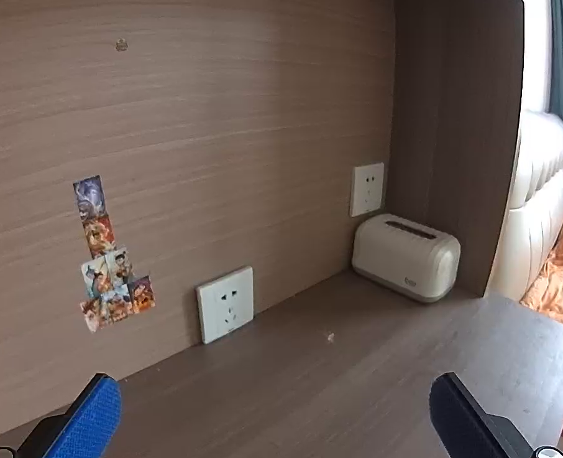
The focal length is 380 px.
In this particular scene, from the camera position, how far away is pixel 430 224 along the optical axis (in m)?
0.643

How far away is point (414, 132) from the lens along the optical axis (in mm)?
622

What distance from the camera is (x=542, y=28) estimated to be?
1.547 meters

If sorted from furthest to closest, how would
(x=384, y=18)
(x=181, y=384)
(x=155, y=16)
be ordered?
(x=384, y=18) > (x=181, y=384) > (x=155, y=16)

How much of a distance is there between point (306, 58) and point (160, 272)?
0.326 meters

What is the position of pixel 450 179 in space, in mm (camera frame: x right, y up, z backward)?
(281, 88, -595)

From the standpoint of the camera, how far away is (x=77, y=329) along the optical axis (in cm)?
35.2

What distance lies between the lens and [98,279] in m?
0.358

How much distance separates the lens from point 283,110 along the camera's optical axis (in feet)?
1.538

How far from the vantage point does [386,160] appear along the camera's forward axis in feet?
2.184

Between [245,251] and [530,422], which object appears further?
[245,251]

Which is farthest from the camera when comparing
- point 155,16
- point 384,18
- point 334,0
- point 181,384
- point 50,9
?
point 384,18

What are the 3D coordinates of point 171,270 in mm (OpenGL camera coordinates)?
(-125, -45, -421)

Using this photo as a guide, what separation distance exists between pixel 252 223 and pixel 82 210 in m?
0.221

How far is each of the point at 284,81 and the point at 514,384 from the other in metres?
0.481

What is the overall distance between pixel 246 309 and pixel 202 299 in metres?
0.081

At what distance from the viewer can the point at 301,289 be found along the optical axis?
1.966 ft

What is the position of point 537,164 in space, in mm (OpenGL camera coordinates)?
(716, 203, -895)

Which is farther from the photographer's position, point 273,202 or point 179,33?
point 273,202

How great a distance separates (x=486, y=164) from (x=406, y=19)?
280 mm

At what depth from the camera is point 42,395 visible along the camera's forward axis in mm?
333

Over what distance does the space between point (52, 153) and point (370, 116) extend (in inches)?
18.74
